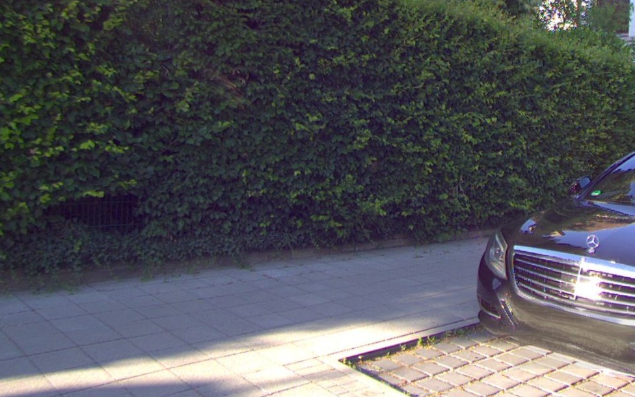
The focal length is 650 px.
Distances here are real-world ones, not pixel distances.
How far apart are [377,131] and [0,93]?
391cm

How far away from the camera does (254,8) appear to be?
6104mm

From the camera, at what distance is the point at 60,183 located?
5220 millimetres

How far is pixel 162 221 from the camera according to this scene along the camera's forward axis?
19.6 ft

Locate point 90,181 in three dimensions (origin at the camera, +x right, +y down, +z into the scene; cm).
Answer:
(-187, -14, 541)

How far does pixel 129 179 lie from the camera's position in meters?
5.58

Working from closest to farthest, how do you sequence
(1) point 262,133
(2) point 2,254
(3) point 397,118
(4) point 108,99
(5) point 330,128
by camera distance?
(2) point 2,254 < (4) point 108,99 < (1) point 262,133 < (5) point 330,128 < (3) point 397,118

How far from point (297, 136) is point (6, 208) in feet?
9.10

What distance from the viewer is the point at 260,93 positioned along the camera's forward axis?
20.5 feet

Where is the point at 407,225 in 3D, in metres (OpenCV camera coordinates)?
(1.14, 0.32, 8.13)

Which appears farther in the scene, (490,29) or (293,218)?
(490,29)

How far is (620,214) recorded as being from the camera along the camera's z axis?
424 cm

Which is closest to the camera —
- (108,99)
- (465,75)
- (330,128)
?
(108,99)

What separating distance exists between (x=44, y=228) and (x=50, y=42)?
148 cm

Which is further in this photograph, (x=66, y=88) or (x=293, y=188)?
(x=293, y=188)

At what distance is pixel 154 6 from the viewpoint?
5596 millimetres

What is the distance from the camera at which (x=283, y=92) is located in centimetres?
628

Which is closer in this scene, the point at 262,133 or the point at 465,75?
the point at 262,133

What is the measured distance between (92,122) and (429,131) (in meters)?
4.07

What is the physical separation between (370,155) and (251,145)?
1515 mm

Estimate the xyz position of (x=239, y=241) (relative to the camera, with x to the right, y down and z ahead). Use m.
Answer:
(-0.77, 0.41, 6.57)

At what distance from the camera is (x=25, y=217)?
16.9ft

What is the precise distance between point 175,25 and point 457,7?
3.64 m
